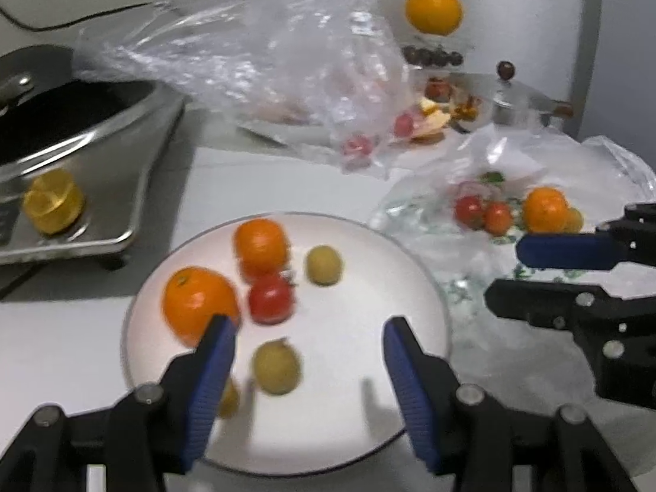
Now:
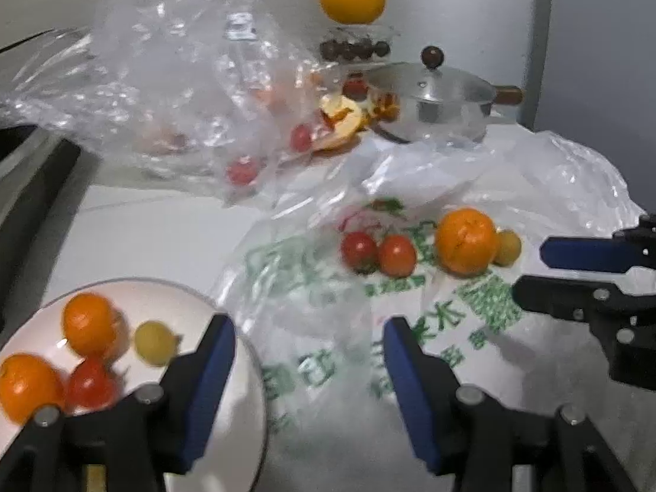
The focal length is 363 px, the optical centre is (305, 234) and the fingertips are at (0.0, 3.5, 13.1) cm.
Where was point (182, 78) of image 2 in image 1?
[318, 59]
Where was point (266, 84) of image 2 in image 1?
[383, 76]
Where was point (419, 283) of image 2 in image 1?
[512, 241]
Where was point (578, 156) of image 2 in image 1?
[624, 158]
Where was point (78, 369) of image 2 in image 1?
[257, 285]
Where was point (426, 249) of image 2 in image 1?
[513, 218]
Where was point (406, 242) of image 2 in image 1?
[505, 208]
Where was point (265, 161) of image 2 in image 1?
[378, 140]
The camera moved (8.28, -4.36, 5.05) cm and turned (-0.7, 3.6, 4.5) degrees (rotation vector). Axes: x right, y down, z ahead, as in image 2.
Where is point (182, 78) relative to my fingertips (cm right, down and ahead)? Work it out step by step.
Match in image 1: (318, 59)
Lens distortion: too large to triangulate
Depth ≈ 28.0 cm
Right of the camera ≈ -10.5 cm
Down from the camera ≈ -13.4 cm
From the fingertips = (right, down, depth) - fingertips = (-10.5, -13.4, 28.0) - (0.0, 3.5, 13.1) = (-10.5, -16.9, 14.9) cm
Between the fingers? no
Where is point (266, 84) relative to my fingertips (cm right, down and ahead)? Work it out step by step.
Match in image 1: (383, 76)
Lens distortion: too large to triangulate
Depth ≈ 31.8 cm
Right of the camera ≈ -3.6 cm
Down from the camera ≈ -14.0 cm
From the fingertips = (right, down, depth) - fingertips = (-3.6, -14.0, 31.8) - (0.0, 3.5, 13.1) = (-3.6, -17.5, 18.7) cm
Between the fingers? no
